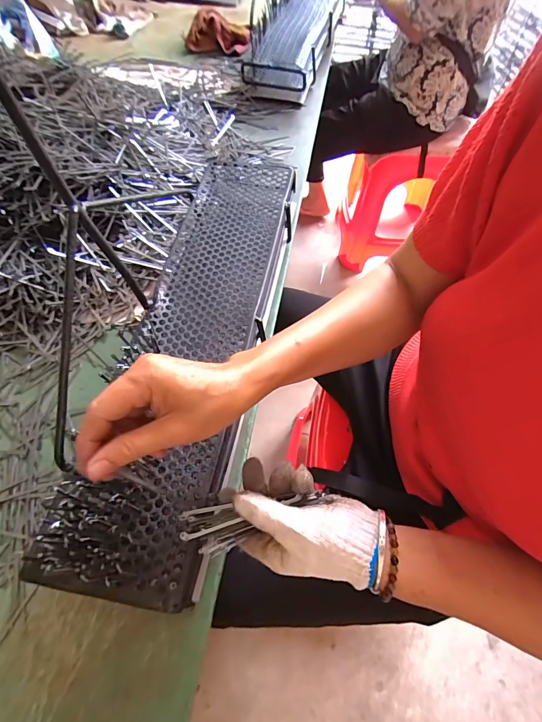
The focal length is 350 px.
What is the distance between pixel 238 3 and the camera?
1094 millimetres

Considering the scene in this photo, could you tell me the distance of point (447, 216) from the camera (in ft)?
0.890

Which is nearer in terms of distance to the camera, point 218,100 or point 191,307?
point 191,307

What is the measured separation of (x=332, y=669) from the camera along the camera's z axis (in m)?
0.807

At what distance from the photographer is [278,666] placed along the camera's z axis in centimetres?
82.0

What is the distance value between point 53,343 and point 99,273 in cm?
12.6

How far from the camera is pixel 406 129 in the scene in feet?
2.939

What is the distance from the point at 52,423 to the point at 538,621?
0.544 meters

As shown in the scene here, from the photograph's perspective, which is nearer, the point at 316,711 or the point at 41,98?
the point at 41,98

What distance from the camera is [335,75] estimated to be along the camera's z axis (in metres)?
1.010

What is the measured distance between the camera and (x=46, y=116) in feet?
2.017

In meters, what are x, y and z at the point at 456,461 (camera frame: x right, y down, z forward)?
(0.171, 0.091, 0.306)

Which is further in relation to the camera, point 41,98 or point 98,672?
point 41,98

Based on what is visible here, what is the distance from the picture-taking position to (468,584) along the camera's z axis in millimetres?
255

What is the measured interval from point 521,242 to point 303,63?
0.820m

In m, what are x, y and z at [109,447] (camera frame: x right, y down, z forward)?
(-0.105, 0.057, 0.241)

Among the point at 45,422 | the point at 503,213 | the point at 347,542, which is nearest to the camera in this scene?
the point at 503,213

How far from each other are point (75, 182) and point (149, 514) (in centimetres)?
51.8

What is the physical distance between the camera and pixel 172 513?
0.340 meters

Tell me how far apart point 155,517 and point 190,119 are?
2.680 ft

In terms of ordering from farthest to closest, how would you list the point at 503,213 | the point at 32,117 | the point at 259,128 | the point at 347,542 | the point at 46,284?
the point at 259,128
the point at 32,117
the point at 46,284
the point at 347,542
the point at 503,213

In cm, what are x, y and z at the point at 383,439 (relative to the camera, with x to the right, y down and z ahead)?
(16.2, 11.0, 48.0)

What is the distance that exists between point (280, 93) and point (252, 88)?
7.0 centimetres
